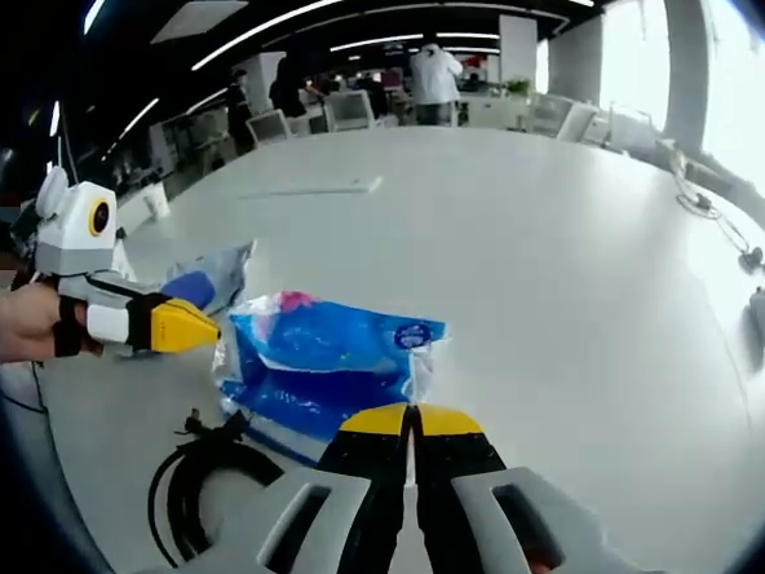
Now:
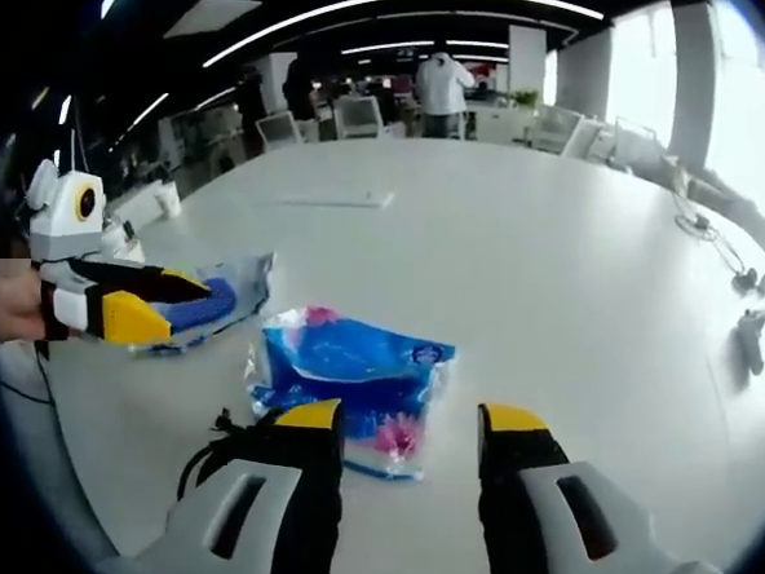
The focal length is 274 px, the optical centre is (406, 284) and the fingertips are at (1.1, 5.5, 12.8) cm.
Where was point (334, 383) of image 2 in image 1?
[301, 373]
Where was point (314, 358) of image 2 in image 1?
[284, 346]
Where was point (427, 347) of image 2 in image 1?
[412, 326]
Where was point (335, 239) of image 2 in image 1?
[318, 225]
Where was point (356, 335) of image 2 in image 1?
[332, 318]
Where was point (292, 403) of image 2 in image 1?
[264, 399]
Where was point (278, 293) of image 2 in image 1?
[254, 281]
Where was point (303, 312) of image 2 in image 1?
[276, 297]
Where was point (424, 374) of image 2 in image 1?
[405, 362]
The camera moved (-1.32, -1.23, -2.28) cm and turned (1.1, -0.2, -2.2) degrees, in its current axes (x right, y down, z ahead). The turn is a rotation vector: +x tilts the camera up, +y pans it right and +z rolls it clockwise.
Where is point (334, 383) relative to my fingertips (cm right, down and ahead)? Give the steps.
Same point in image 1: (301, 373)
Lens distortion: too large to triangulate
Depth ~ 16.1 cm
Right of the camera ~ -4.6 cm
Down from the camera ~ 6.2 cm
Offset = (right, down, depth) - fingertips = (-4.6, 6.2, 16.1) - (1.1, 5.5, 12.8) = (-5.7, 0.7, 3.3) cm
Between the fingers? no
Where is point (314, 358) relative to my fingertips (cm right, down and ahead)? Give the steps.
Same point in image 1: (284, 346)
Lens distortion: too large to triangulate
Depth ~ 18.1 cm
Right of the camera ~ -6.5 cm
Down from the camera ~ 5.2 cm
Offset = (right, down, depth) - fingertips = (-6.5, 5.2, 18.1) - (1.1, 5.5, 12.8) = (-7.6, -0.3, 5.3) cm
Between the fingers? no
